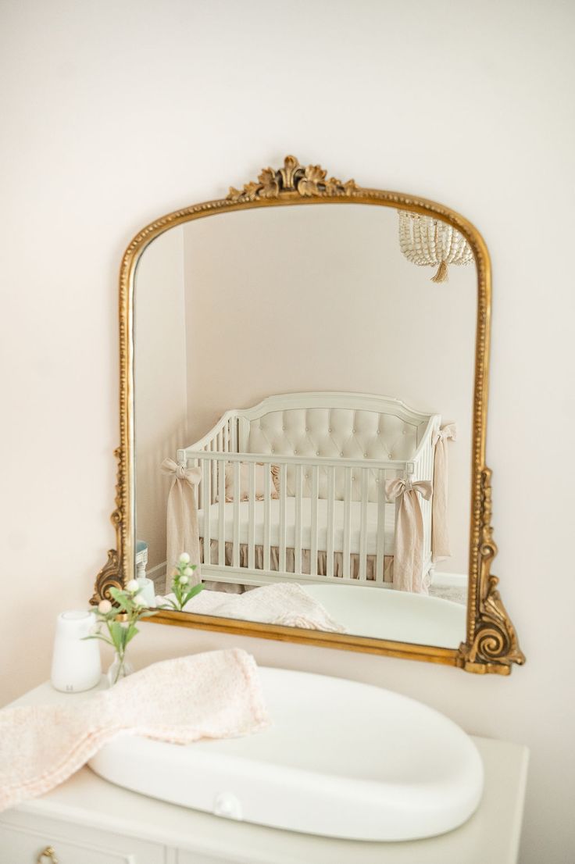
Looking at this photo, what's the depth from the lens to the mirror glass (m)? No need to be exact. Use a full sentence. From where the picture was taken, the mirror glass is about 1.9 meters away.
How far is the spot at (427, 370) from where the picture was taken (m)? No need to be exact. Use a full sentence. The camera sees the spot at (427, 370) at a depth of 1.8 meters.
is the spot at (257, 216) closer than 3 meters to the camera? yep
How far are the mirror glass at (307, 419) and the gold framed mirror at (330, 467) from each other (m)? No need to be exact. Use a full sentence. As the crow flies, the mirror glass at (307, 419) to the gold framed mirror at (330, 467) is 0.1 meters.
